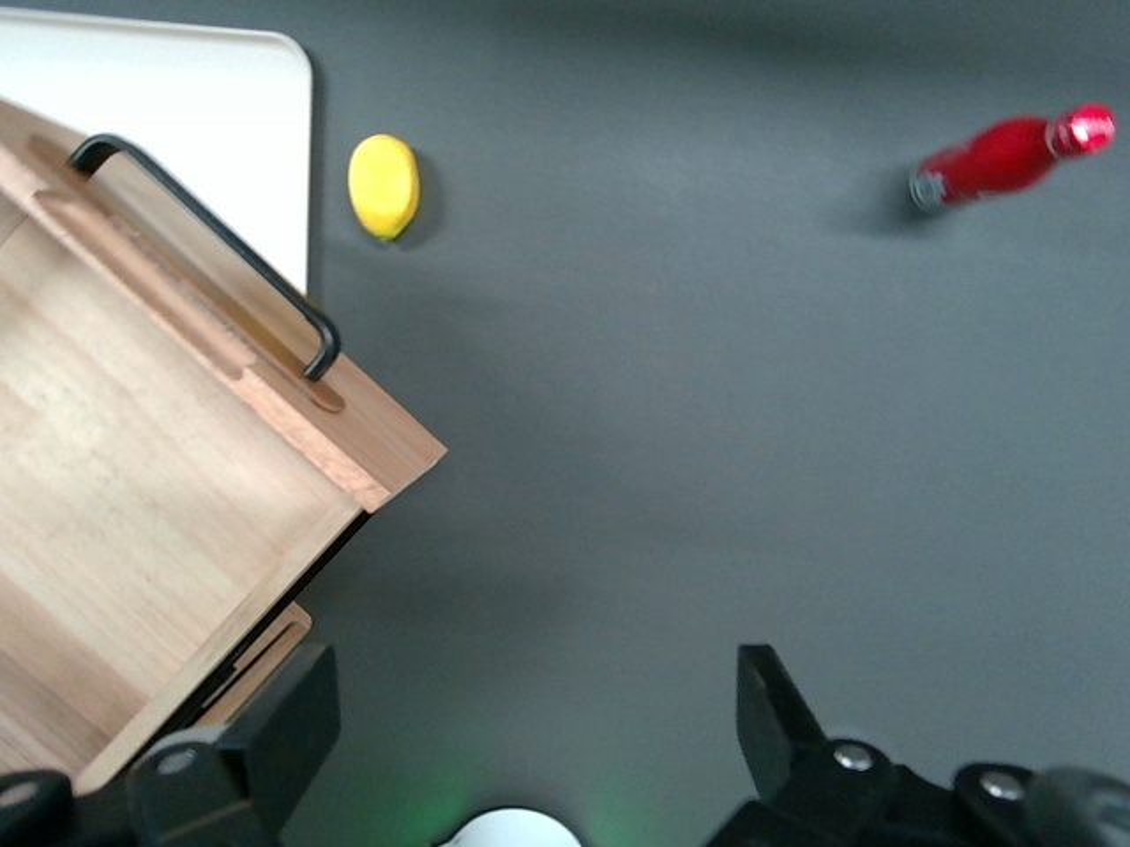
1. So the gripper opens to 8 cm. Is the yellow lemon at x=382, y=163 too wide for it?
no
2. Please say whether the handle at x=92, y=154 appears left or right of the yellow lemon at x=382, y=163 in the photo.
left
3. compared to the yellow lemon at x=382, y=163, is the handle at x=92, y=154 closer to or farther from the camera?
closer
